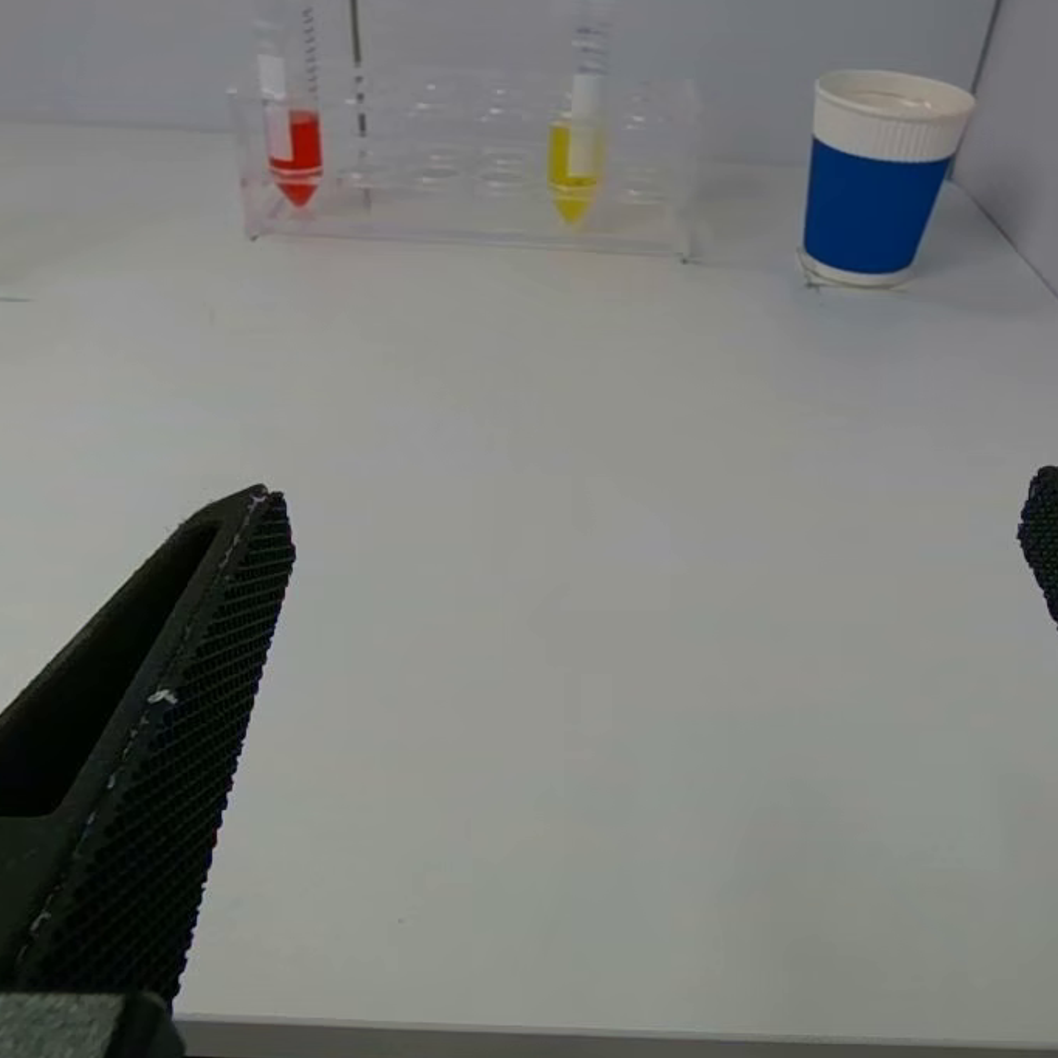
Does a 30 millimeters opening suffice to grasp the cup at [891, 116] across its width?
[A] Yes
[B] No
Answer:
B
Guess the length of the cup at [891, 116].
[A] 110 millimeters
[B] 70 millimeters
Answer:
A
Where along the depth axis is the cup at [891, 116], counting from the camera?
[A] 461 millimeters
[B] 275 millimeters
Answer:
A
